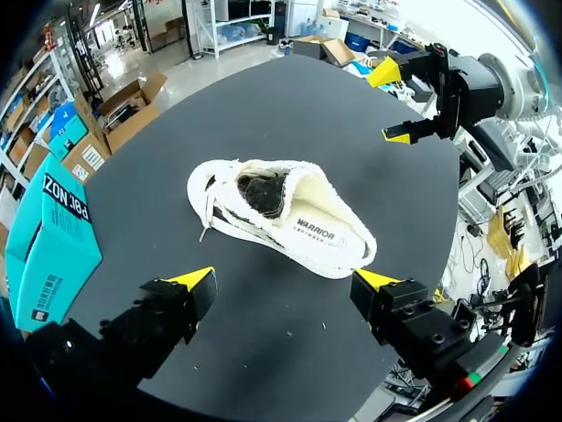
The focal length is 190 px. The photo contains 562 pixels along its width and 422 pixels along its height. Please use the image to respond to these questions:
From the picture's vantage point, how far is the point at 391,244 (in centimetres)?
26.1

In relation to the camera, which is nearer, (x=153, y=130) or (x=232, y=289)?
(x=232, y=289)

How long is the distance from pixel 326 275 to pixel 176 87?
2550 millimetres

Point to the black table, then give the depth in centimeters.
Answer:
(265, 359), 19.1 centimeters

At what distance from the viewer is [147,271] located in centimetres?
22.6

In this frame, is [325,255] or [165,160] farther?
[165,160]

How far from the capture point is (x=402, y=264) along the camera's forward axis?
24.8cm

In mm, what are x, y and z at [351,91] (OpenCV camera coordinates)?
(199, -335, 441)

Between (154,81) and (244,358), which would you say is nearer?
(244,358)

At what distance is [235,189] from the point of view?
196 millimetres

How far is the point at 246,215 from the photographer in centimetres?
17.2

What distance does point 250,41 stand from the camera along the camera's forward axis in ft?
7.91

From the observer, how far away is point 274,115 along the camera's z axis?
0.37m

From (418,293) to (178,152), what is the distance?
390 mm

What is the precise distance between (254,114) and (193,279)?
365 mm

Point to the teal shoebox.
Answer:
(54, 230)

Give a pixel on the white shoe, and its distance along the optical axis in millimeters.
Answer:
(281,220), 164 millimeters

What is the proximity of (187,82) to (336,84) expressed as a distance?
221.1cm

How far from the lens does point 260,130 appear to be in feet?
1.13

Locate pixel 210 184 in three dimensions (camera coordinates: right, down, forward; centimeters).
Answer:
(-8.9, -3.3, 23.3)
